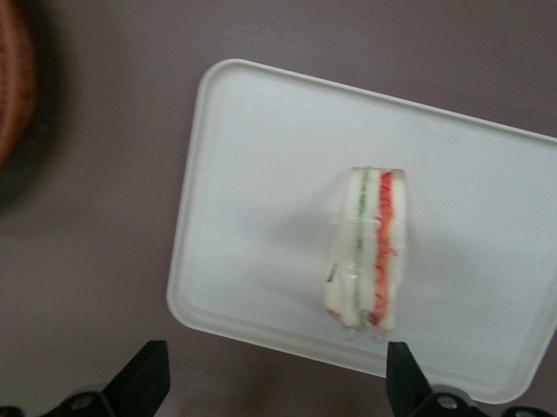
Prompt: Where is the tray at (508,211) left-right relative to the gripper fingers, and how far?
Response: Right 19.8 centimetres.

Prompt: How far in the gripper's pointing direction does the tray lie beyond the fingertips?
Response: 18.5 centimetres.

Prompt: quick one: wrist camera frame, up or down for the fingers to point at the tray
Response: Up.

